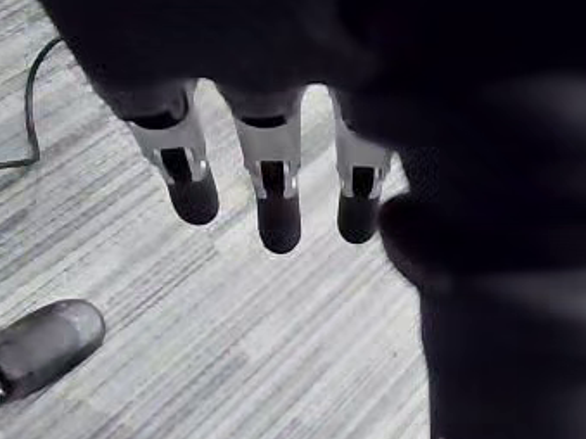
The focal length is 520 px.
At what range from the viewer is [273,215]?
0.185 m

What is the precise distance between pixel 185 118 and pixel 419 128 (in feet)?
0.247

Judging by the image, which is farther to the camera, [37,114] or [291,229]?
[37,114]

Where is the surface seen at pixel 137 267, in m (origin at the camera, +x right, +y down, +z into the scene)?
(-0.177, 0.057, 0.620)

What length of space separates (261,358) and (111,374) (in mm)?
171

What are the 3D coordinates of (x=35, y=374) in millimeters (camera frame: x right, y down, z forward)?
(-267, 163, 556)

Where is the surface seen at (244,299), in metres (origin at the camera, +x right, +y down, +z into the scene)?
(-0.059, 0.100, 0.646)

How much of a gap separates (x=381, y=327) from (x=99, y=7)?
0.650m

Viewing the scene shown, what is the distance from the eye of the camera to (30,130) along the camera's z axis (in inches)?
24.36

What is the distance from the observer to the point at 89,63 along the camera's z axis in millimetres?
105

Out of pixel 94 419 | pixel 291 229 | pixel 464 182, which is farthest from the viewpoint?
pixel 94 419

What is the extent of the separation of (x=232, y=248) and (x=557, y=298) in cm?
60.0

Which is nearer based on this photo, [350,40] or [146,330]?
[350,40]

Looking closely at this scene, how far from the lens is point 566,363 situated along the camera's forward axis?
6.5 centimetres

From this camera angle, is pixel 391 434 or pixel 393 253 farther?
pixel 391 434

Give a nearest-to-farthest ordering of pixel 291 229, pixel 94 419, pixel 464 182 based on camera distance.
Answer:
pixel 464 182 → pixel 291 229 → pixel 94 419

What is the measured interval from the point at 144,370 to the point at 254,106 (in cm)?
53.9

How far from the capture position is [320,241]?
2.261 feet

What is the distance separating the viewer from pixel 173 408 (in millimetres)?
597

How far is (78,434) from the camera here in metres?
0.565

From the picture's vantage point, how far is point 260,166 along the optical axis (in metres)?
0.162

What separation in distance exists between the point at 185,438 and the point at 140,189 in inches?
11.57

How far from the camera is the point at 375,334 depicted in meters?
0.690
